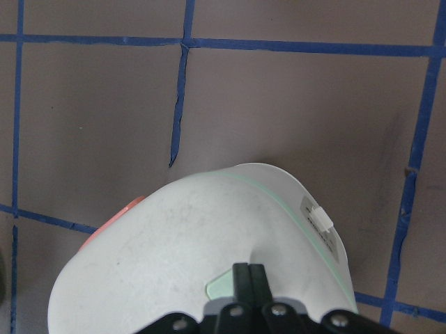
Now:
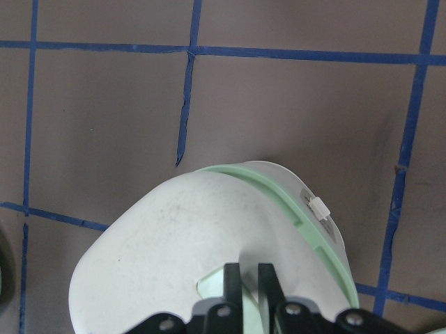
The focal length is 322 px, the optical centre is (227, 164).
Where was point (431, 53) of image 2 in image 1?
[445, 44]
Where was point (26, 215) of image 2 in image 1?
[16, 217]
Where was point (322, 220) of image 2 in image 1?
[323, 232]
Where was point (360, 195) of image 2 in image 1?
[366, 200]
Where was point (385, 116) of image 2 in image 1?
[394, 114]
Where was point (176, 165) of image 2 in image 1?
[169, 166]
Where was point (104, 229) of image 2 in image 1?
[92, 232]
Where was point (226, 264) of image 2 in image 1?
moved
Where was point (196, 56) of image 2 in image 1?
[190, 49]
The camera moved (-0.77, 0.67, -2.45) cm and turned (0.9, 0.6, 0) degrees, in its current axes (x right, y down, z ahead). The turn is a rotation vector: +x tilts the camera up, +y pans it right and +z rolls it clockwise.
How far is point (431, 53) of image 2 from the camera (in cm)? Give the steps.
Match in image 1: (445, 44)
Lens distortion: small
Corrected for the turn = (445, 44) rotated by (-0.9, -0.6, 0) degrees = (439, 51)
Disparity in x = 439 - 431 = 8 px, too small to triangulate
Depth ≈ 30.4 cm
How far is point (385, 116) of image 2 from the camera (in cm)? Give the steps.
Match in image 1: (394, 114)
Lens distortion: small
Corrected for the turn = (394, 114) rotated by (-0.9, -0.6, 0) degrees = (389, 119)
Disparity in x = 389 - 385 = 4 px, too small to triangulate
Depth ≈ 32.0 cm
